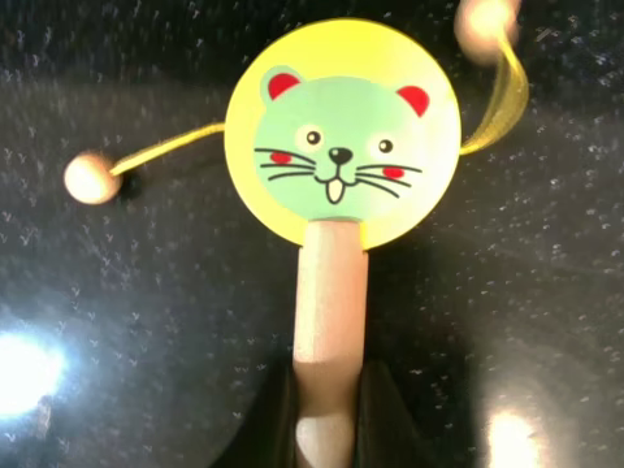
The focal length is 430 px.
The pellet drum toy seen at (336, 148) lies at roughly 87 mm from the camera.
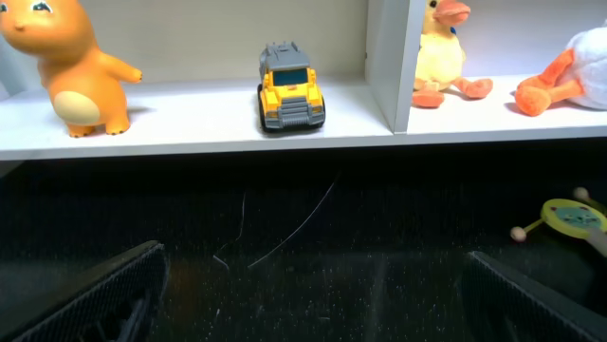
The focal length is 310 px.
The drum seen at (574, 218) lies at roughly 305 mm from the camera.
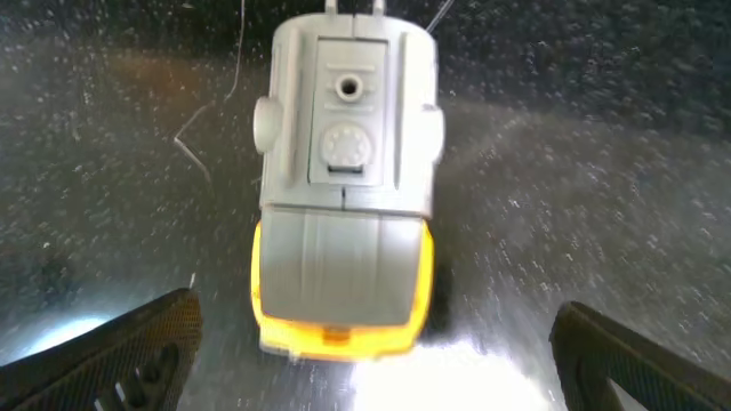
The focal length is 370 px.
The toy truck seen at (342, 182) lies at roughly 90 mm from the camera.
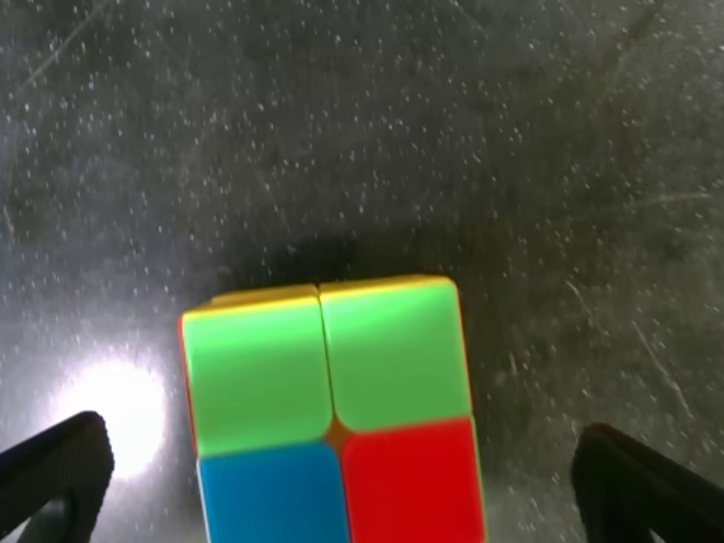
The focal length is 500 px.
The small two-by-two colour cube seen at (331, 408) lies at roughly 103 mm from the camera.
